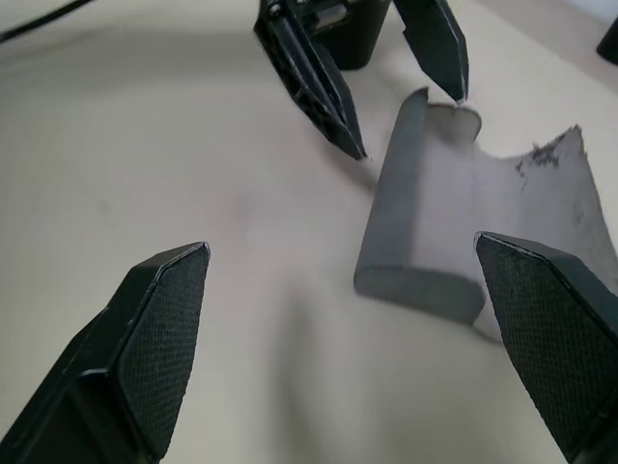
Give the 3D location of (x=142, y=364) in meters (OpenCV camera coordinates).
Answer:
(-0.027, 0.022, 0.063)

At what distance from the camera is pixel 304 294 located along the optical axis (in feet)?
0.573

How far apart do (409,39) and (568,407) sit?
0.662 ft

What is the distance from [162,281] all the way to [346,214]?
147 mm

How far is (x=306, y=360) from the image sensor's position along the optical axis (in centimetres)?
15.6

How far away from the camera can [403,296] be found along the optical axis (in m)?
0.171

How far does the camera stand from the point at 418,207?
0.604 feet

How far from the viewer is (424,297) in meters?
0.167

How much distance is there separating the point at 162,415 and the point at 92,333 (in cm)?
2.1

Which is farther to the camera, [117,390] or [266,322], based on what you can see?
[266,322]

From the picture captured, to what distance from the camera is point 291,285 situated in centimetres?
17.7

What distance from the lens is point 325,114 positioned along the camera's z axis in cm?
16.5

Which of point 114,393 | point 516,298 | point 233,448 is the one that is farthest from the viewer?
point 233,448

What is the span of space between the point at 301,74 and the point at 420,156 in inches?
3.05

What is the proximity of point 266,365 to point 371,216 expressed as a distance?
0.089 metres

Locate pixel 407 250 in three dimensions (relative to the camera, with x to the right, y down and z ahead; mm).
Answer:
(44, 8, 164)

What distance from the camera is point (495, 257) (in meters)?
0.092

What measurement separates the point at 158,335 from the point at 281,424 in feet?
0.293

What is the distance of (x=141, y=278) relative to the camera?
70 millimetres

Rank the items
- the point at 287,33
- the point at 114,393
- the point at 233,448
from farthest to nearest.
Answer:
the point at 287,33
the point at 233,448
the point at 114,393

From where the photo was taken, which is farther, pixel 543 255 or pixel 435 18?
pixel 435 18

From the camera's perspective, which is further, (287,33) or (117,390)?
(287,33)

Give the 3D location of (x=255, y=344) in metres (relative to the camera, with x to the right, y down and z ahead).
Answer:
(-0.020, 0.046, 0.156)
